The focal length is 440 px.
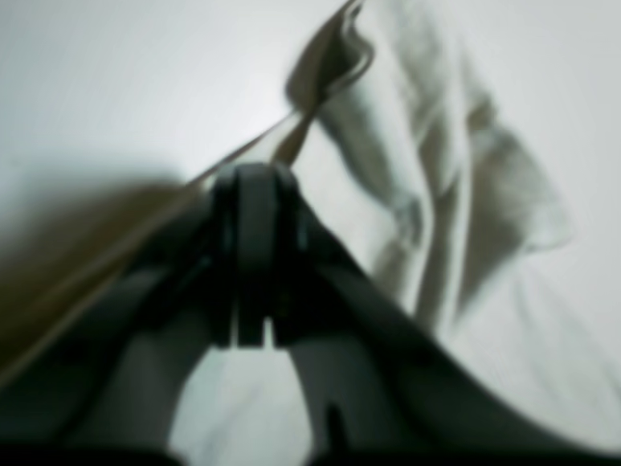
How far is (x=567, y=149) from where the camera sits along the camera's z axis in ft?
0.802

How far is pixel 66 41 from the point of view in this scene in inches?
4.53

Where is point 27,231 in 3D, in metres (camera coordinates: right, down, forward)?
(-0.079, 0.000, 0.112)

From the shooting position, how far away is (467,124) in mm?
199

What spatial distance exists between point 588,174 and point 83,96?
0.832ft

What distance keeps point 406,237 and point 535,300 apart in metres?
0.098

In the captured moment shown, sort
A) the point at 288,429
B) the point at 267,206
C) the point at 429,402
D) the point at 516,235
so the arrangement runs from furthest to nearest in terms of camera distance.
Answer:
the point at 516,235, the point at 288,429, the point at 267,206, the point at 429,402

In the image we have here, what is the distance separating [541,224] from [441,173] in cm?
7.3

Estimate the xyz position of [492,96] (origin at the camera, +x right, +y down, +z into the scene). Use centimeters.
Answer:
(8.2, -6.2, 21.1)

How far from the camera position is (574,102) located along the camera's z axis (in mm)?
245

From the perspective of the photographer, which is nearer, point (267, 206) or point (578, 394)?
point (267, 206)

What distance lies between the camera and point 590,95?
0.252 m

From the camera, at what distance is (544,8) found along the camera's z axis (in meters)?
0.224

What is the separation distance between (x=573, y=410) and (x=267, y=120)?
23.1cm

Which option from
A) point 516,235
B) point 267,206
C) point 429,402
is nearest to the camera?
point 429,402

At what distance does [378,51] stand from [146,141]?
0.095 m

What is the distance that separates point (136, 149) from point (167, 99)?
0.019 meters

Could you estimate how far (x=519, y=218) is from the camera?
0.218 m

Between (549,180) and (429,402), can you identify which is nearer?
(429,402)

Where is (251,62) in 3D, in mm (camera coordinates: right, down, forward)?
(-21, -58, 146)

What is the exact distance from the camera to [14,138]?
0.358 ft

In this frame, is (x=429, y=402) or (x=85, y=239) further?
(x=85, y=239)

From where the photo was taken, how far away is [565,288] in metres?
0.250
